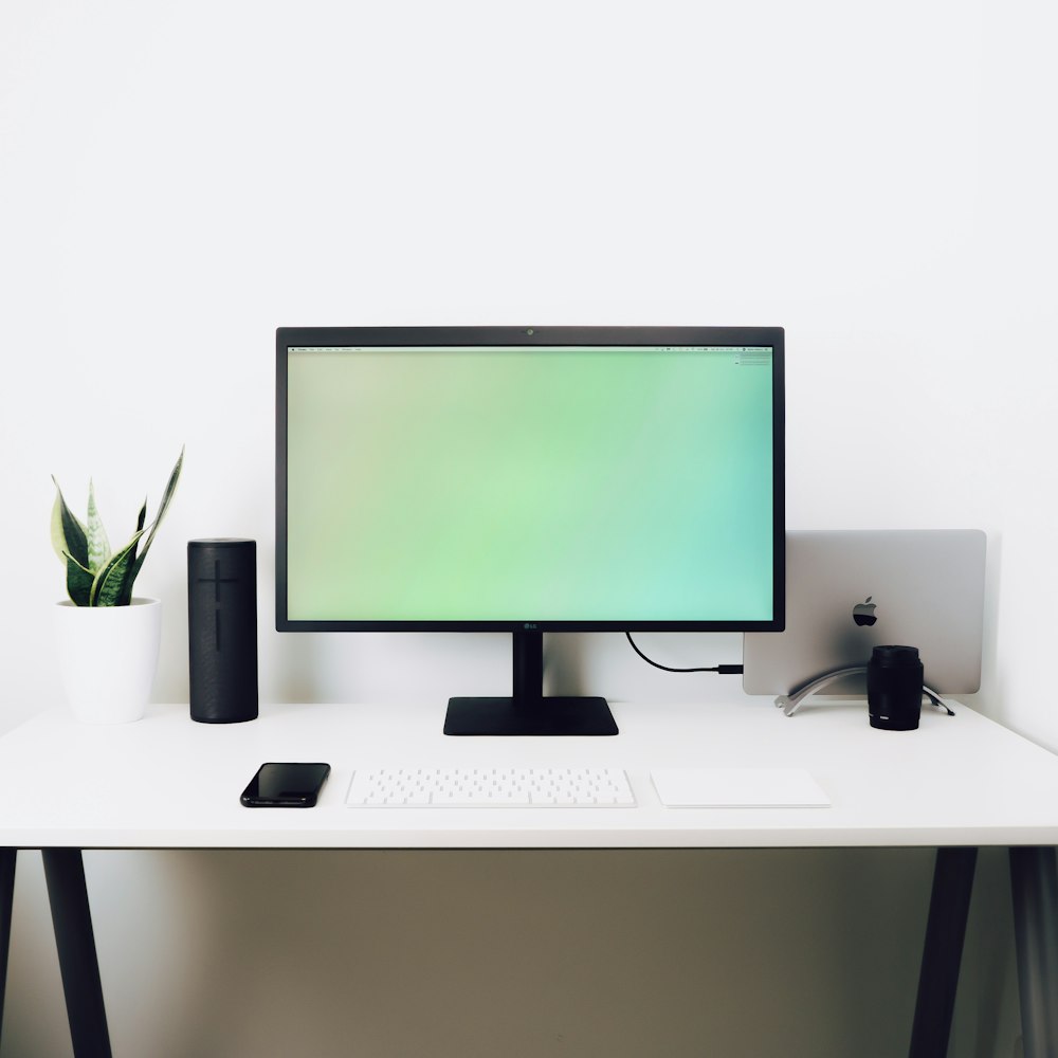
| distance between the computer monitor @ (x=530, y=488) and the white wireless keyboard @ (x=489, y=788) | 0.4 m |
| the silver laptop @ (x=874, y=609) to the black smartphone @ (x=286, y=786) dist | 0.7 m |
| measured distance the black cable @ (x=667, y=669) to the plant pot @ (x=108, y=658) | 0.7 m |
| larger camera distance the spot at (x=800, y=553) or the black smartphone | The spot at (x=800, y=553) |
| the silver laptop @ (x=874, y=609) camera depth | 1.8 m |
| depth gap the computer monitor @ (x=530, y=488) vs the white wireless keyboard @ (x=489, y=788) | 0.2 m |
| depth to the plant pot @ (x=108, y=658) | 1.7 m |
